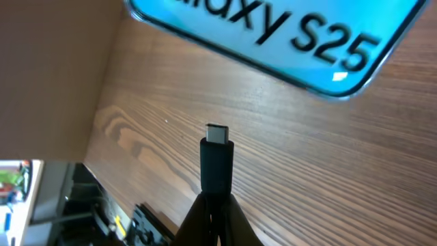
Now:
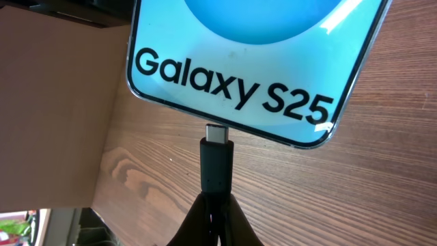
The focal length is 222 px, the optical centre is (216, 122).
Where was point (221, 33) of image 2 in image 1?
out of view
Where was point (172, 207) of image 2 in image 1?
[164, 168]
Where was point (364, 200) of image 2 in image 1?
[361, 174]
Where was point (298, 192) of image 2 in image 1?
[294, 162]
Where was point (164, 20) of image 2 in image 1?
out of view
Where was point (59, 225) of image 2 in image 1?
[52, 178]
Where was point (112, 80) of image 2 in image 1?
[108, 34]
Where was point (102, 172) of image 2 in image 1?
[95, 129]
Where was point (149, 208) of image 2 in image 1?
[141, 168]
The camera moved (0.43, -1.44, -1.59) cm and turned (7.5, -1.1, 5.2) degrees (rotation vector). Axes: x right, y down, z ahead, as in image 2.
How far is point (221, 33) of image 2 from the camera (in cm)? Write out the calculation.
In image 1: out of view, so can't triangulate
Depth by eye ~ 8.1 cm
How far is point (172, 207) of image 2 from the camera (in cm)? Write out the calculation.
In image 1: (164, 168)
Lens distortion: small
With the camera's turn undone = (164, 168) rotated by (-7.5, 1.1, -5.2) degrees = (172, 204)
Shift in y = 204 - 207 = -3 px, too small to triangulate
Depth by eye ~ 47.7 cm
